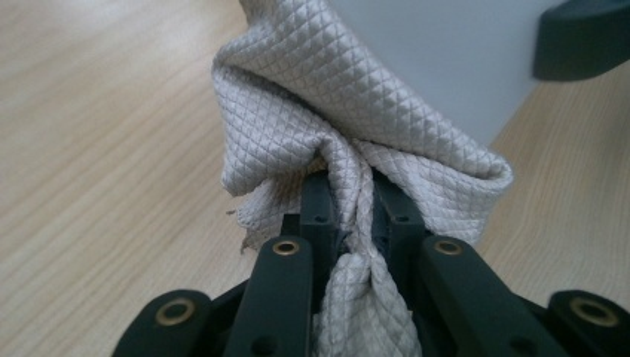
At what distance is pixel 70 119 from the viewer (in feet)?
0.603

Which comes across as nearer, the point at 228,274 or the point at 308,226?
the point at 308,226

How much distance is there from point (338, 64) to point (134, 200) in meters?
0.131

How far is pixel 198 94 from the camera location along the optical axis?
194 millimetres

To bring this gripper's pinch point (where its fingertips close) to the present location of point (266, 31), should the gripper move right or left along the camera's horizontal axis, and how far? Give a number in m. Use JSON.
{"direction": "left", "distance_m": 0.022}

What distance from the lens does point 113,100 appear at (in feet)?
0.628

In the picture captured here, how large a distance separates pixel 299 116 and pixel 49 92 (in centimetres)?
19.1

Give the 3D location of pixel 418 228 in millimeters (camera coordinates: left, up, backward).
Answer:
(-24, -12, -75)

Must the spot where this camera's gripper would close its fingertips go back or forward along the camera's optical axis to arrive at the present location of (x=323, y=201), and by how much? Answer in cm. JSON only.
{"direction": "back", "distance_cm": 2.9}

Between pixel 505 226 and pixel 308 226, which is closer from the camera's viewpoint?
pixel 308 226

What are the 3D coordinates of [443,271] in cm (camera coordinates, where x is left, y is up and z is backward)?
(-2.5, -1.8, -6.3)

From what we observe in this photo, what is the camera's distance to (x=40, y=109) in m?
0.187

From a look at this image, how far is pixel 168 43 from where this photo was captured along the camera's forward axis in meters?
0.217

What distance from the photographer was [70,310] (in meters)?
0.134

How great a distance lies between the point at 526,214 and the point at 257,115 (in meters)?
0.142

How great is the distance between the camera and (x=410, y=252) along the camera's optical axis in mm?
76

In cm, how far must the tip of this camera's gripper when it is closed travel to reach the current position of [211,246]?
7.1

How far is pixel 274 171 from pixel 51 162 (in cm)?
15.0

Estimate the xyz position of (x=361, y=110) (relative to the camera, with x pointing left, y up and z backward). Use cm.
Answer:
(-1.2, 1.8, -8.4)

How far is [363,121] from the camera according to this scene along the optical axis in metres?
0.087

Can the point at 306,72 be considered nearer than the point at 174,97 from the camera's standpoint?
Yes

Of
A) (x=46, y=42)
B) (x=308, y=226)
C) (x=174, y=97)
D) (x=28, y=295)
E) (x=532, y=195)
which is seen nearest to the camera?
(x=308, y=226)

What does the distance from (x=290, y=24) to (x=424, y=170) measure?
52mm

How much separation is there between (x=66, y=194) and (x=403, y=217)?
0.552 feet

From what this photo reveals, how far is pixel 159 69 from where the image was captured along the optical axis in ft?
0.672

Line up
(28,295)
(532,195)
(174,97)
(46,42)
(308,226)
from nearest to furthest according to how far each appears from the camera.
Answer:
1. (308,226)
2. (28,295)
3. (532,195)
4. (174,97)
5. (46,42)

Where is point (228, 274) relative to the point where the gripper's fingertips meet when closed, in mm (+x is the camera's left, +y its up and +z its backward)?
(48, -35, -29)
